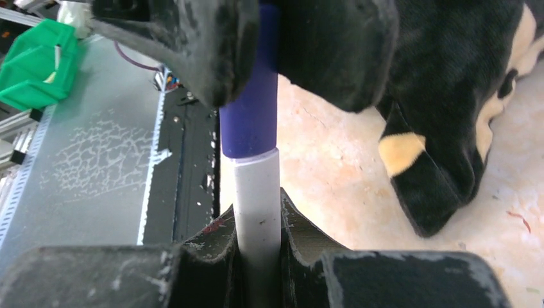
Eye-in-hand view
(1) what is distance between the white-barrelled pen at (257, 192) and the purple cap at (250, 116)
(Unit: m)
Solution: ~0.023 metres
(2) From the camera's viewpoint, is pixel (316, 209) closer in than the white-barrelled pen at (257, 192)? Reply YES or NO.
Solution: NO
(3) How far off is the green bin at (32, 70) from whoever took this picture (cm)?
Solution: ~71.8 centimetres
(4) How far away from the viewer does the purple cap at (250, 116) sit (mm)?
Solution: ~72 millimetres
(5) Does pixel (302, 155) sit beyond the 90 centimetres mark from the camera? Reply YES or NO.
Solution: NO
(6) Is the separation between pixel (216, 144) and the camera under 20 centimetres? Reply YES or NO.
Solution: NO
